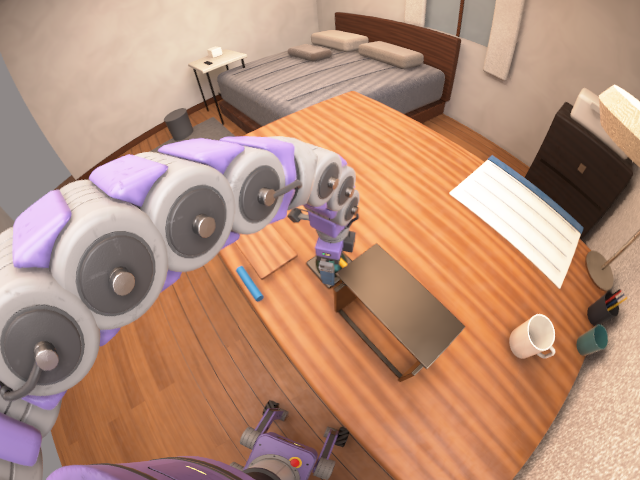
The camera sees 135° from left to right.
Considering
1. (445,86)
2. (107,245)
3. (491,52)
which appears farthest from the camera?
(445,86)

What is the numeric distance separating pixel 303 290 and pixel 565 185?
1.710 m

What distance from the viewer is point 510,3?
1219 millimetres

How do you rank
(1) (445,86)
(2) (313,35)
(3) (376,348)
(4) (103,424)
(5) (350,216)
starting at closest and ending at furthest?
(5) (350,216) < (3) (376,348) < (4) (103,424) < (1) (445,86) < (2) (313,35)

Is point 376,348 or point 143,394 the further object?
point 143,394

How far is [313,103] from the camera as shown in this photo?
1.728 m

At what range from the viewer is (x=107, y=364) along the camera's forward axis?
1297mm

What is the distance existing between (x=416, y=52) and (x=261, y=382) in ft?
9.741

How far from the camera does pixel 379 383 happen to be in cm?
58.3

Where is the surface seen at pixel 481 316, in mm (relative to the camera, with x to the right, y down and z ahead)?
(453, 215, 650)

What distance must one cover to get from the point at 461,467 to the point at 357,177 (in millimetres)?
982

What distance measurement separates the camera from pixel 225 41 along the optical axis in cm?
268.0

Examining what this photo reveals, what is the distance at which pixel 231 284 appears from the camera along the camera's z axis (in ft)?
5.310

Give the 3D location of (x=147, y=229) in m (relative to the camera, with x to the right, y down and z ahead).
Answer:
(-0.104, -0.006, 0.141)

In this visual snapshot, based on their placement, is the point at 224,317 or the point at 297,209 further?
the point at 224,317

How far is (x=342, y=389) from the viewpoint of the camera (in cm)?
58.2

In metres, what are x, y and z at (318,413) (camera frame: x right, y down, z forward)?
(-0.007, 0.863, 1.163)

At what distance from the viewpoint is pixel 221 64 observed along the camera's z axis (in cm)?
219.0

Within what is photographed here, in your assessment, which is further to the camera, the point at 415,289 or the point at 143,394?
the point at 143,394

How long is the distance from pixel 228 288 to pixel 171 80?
109.82 inches

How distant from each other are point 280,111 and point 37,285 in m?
1.924

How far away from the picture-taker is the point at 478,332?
62.6 centimetres

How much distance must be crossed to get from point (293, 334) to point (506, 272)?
0.676 m
